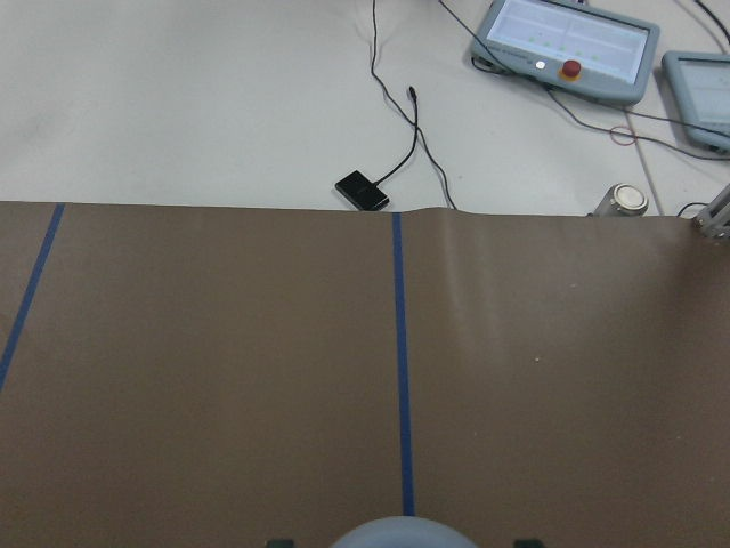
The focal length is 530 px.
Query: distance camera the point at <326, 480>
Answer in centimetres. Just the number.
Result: 49.0
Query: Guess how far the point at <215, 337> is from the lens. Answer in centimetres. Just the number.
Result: 55.5
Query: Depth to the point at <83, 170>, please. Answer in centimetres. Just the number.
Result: 78.2
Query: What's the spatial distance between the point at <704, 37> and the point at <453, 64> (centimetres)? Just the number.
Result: 50.2
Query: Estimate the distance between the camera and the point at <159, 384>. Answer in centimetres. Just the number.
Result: 52.9
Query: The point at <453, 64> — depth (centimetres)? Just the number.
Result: 93.2
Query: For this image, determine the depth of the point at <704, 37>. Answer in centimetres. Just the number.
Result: 100.2
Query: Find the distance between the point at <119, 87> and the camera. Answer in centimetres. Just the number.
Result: 87.2
